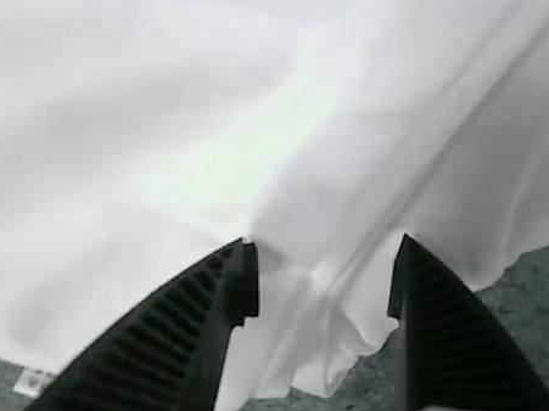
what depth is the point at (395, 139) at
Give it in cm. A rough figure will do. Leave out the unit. 12
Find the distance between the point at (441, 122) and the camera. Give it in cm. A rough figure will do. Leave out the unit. 11
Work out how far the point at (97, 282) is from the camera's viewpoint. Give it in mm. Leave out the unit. 162
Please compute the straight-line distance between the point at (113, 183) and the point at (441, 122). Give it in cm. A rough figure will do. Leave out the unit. 8
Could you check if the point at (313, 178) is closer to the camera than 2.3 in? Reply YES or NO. NO.
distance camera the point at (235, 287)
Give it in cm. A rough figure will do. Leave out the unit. 12
